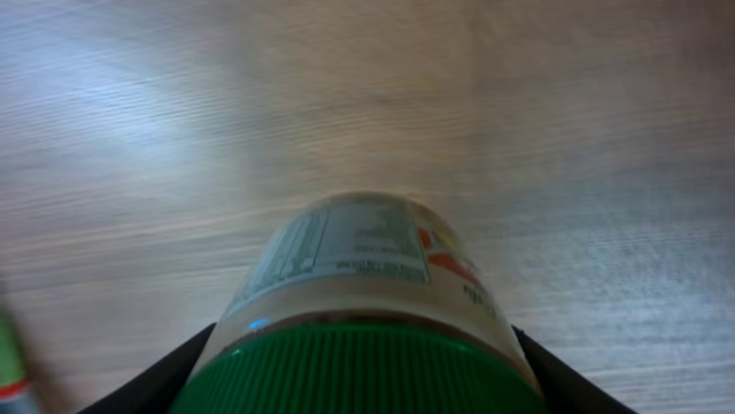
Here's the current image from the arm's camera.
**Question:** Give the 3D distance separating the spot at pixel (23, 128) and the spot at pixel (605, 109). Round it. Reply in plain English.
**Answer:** The Euclidean distance from the spot at pixel (23, 128) to the spot at pixel (605, 109) measures 11 inches.

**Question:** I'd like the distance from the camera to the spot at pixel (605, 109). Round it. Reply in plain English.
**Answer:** The camera is separated from the spot at pixel (605, 109) by 7 inches.

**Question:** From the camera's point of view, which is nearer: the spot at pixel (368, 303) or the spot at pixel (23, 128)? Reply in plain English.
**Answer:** Of the spot at pixel (23, 128) and the spot at pixel (368, 303), the one nearer the lens is the spot at pixel (368, 303).

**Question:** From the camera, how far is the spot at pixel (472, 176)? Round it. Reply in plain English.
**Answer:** The spot at pixel (472, 176) is at a depth of 7 inches.

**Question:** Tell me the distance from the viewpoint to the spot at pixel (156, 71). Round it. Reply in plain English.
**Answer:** The scene depth at the spot at pixel (156, 71) is 7 inches.

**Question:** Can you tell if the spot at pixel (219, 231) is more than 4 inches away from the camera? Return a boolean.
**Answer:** true

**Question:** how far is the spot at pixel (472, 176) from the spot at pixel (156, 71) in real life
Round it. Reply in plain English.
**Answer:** A straight line from the spot at pixel (156, 71) to the spot at pixel (472, 176) would be 6 inches long.

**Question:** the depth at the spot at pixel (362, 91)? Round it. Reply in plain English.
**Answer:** The spot at pixel (362, 91) appears at a camera distance of 7 inches.

